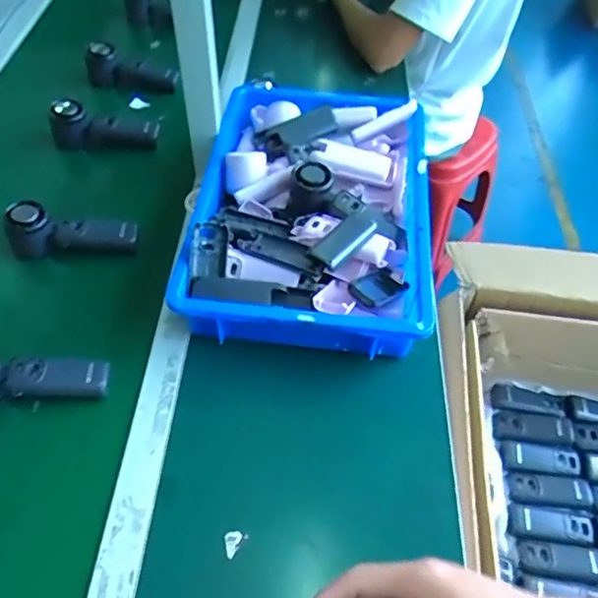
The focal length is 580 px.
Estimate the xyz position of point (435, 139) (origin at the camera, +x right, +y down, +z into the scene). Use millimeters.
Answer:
(312, -366, 1326)

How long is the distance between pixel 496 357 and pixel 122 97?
775 millimetres

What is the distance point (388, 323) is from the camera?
611 millimetres

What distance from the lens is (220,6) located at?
1.20 m

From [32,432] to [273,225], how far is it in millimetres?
369

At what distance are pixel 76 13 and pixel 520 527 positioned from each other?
1.49m

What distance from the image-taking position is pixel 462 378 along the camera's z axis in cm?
67.9

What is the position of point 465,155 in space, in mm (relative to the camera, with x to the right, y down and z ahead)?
(416, -357, 1446)

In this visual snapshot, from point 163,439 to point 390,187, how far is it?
0.43 metres

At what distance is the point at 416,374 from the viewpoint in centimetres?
67.3

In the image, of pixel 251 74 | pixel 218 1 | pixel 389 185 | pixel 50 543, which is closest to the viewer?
pixel 50 543

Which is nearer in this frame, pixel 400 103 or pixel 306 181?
pixel 306 181

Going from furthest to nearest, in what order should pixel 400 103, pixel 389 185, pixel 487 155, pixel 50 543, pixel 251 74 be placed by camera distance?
1. pixel 487 155
2. pixel 251 74
3. pixel 400 103
4. pixel 389 185
5. pixel 50 543

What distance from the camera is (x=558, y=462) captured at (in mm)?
782

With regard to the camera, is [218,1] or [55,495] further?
[218,1]

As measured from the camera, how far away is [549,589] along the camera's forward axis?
680mm

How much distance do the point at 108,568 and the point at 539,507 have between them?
531 millimetres

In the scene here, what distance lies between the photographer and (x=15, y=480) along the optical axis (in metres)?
0.61

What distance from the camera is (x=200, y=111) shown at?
78.7cm

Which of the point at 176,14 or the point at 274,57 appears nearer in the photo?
the point at 176,14

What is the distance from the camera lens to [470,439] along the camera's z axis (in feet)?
2.09

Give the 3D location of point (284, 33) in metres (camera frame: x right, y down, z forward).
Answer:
(-0.029, -0.538, 1.174)

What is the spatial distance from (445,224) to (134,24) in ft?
2.84
